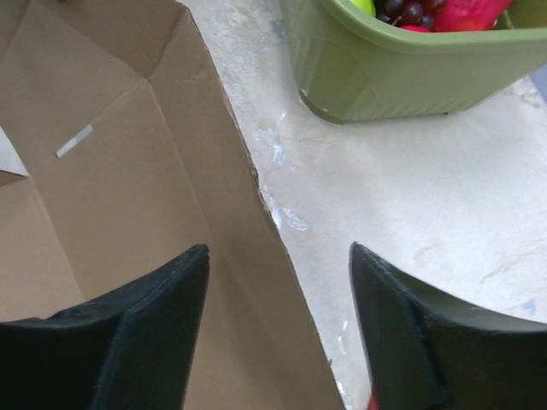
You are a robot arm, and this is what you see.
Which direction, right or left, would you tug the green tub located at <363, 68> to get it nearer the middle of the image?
Left.
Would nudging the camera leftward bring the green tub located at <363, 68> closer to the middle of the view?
No.
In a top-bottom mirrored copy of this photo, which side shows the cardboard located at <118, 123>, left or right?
Left.
